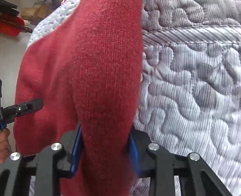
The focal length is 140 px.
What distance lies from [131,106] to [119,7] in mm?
71

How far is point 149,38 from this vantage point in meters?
0.144

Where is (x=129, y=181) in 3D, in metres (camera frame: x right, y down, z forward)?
(0.010, 0.074, 0.107)

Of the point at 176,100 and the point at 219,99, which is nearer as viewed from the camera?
the point at 219,99

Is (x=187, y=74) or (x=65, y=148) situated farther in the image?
(x=187, y=74)

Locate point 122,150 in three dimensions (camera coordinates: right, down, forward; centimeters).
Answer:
(0.2, 3.8, 9.7)

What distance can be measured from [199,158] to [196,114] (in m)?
0.056

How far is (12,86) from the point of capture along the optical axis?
152.9cm

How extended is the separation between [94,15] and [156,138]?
0.411ft

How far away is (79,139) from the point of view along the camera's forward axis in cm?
9.1

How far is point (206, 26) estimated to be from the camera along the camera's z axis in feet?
0.334

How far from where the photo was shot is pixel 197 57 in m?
0.113

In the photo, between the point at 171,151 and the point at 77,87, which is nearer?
the point at 77,87

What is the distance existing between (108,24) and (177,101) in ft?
0.304

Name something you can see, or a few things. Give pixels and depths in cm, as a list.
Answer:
- grey quilted bedspread [217, 74]: 10.2 cm

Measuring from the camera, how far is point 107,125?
0.090 metres

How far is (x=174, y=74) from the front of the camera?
12.9cm

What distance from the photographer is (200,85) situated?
113mm
